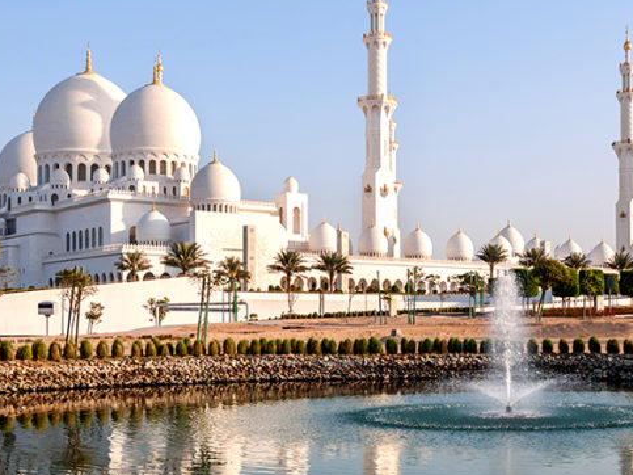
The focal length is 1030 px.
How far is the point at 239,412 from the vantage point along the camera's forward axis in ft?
79.7

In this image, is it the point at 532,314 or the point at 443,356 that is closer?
the point at 443,356

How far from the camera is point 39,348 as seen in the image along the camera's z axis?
3215cm

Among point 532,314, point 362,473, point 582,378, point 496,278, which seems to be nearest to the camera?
point 362,473

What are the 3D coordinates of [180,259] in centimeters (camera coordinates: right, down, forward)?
(-820, 134, 6388)

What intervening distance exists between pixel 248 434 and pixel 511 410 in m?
6.25

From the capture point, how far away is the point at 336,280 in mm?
77274

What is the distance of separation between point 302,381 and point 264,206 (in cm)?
4504

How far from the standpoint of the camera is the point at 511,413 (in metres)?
22.0

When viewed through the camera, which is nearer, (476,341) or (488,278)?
(476,341)

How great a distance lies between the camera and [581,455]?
54.2 ft

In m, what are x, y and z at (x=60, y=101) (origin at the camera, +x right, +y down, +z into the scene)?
(-19.02, -10.12, 80.33)

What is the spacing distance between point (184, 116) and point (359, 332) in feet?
121

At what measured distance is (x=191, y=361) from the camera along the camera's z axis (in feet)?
109

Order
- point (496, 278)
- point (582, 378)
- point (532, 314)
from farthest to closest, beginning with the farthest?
1. point (496, 278)
2. point (532, 314)
3. point (582, 378)

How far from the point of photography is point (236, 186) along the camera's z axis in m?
76.8

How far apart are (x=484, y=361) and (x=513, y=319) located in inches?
704

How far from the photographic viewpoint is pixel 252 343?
117ft

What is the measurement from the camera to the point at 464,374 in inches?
1360

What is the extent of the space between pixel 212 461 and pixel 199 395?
11.9 meters

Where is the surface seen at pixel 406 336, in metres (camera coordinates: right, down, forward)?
(3.92, 4.30, 44.52)

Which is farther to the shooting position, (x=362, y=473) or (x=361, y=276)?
(x=361, y=276)

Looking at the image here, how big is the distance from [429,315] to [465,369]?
25.8 m
